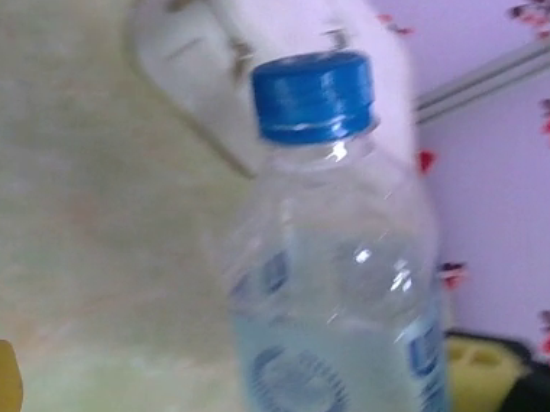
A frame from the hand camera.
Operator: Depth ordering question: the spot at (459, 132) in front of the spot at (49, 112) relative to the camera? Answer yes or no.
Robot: No
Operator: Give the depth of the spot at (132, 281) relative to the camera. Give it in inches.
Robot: 13.6 inches
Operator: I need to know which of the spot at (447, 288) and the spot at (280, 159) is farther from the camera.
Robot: The spot at (447, 288)
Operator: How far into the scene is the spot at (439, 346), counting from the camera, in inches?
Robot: 6.4 inches
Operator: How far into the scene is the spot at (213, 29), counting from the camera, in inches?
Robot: 14.2 inches
